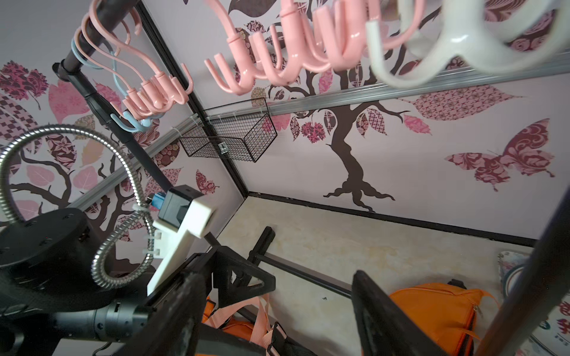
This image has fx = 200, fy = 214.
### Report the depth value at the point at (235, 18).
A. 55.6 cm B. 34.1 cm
A

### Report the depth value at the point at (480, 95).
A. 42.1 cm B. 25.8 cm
A

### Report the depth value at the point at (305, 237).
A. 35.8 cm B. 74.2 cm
B

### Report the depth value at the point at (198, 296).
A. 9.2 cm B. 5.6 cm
A

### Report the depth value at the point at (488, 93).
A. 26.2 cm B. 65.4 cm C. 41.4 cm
C

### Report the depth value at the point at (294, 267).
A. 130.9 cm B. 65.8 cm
B

